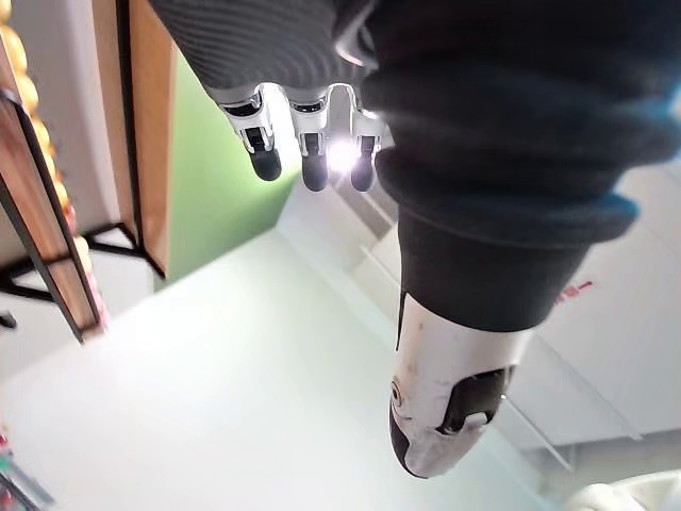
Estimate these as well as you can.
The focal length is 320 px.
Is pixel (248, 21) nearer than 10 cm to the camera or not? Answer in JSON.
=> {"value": true}
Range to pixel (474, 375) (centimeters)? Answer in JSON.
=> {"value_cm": 8.8}
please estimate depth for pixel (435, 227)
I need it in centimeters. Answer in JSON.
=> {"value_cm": 7.1}
